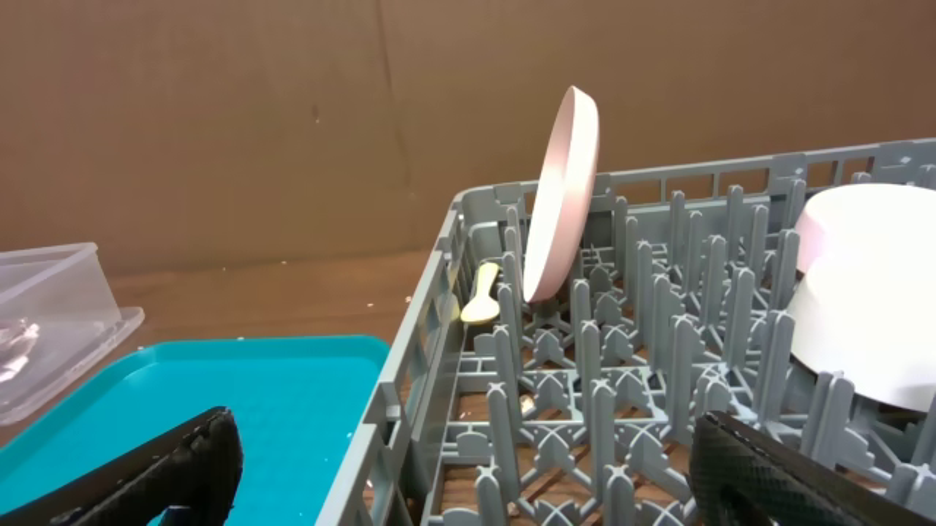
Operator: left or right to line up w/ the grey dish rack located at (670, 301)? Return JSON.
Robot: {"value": "right"}
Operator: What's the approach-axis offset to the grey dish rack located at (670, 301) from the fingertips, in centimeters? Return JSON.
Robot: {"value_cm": 20.9}
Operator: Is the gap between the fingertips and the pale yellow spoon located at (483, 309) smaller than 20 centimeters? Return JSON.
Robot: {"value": false}
